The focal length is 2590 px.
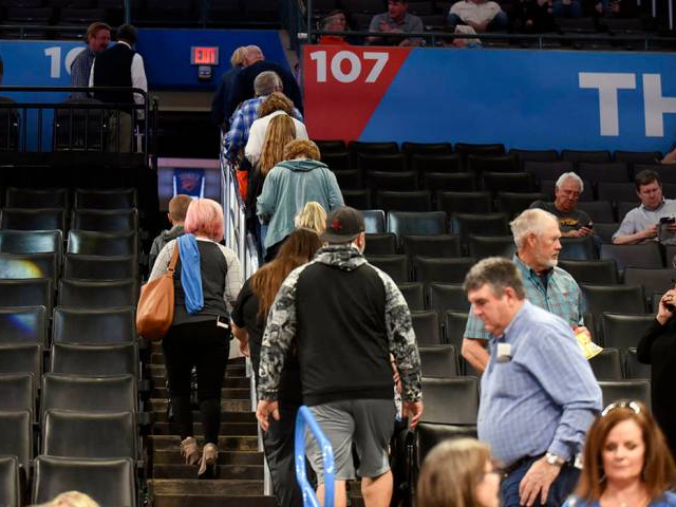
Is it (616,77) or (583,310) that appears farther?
(616,77)

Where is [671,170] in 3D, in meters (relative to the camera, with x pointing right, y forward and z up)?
(2.74, 21.32, 0.68)

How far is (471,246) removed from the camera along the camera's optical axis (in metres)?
17.3

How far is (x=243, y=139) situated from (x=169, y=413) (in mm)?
2647

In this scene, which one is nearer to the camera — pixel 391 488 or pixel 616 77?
pixel 391 488

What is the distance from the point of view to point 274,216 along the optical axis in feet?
44.6

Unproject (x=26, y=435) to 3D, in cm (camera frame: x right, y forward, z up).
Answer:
(-153, 1273, -89)

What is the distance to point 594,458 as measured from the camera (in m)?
7.85

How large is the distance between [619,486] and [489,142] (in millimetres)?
15350

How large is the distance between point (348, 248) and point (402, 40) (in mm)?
14472

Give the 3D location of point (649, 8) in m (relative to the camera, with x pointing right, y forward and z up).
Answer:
(3.50, 29.16, 2.75)

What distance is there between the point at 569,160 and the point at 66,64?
18.3 ft

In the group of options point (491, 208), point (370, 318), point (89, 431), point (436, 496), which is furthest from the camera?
point (491, 208)

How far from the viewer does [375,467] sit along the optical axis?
9602 mm

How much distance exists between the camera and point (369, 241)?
56.7 ft

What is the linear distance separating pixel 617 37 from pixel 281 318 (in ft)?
44.3

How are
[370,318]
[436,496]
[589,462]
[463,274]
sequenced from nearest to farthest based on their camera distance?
[436,496], [589,462], [370,318], [463,274]

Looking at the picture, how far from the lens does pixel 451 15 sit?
25.1 meters

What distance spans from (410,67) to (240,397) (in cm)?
754

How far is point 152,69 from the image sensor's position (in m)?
27.4

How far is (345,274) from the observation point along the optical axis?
9.61 metres

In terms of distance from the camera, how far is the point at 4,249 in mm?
18105

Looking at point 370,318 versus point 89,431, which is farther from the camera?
point 89,431
